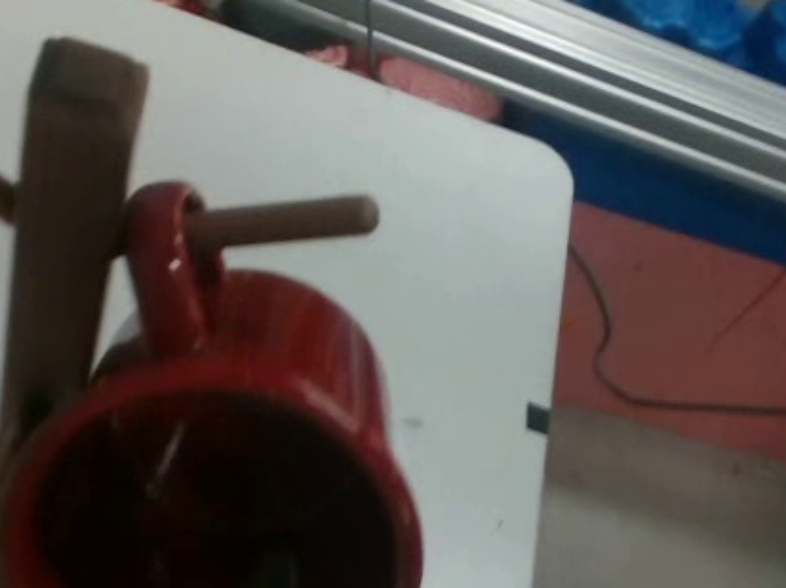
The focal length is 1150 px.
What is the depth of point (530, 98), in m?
0.95
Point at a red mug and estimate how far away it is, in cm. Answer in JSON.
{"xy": [223, 450], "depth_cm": 34.9}
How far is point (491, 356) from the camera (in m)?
0.65
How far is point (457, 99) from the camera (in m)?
1.07
